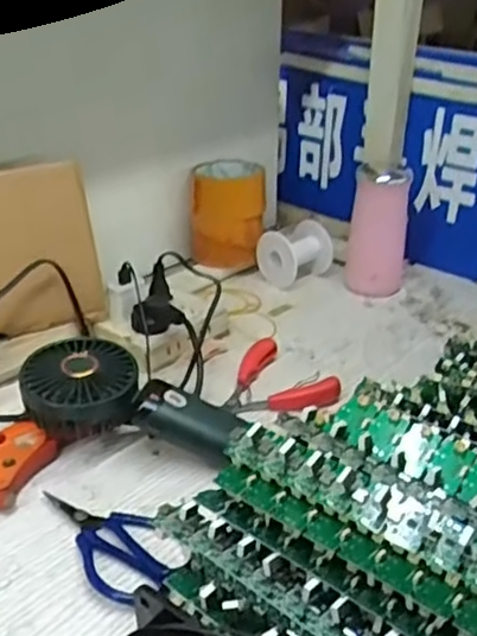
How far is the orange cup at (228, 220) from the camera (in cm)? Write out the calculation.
Edges: (227, 159), (227, 268)
Actual size ≈ 12.8 cm
Size in the image = 268 − 159 = 109 px
Focal length ≈ 710 px
Distance = focal length × actual size / size in the image = 710 × 12.8 / 109 = 83.4 cm
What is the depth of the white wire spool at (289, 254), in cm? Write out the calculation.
Edges: (257, 265), (333, 243)
Actual size ≈ 9.2 cm
Size in the image = √((333 − 257)² + (265 − 243)²) = 79 px
Distance = focal length × actual size / size in the image = 710 × 9.2 / 79 = 82.7 cm
